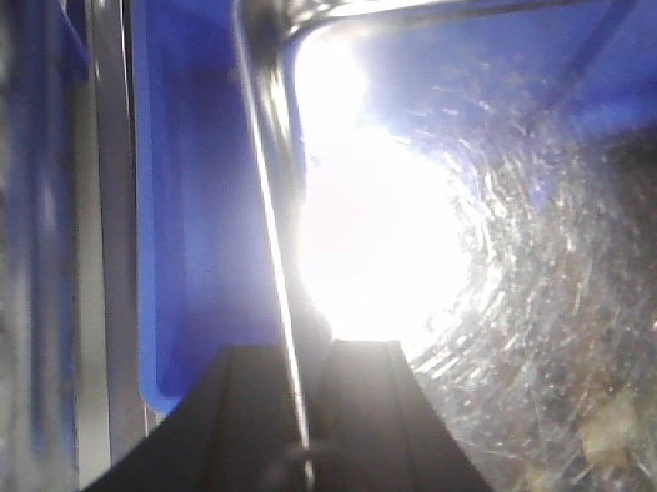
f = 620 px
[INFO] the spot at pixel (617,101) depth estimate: 228 mm.
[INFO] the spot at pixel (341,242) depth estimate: 213 mm.
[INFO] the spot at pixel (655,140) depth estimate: 229 mm.
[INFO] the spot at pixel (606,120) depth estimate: 227 mm.
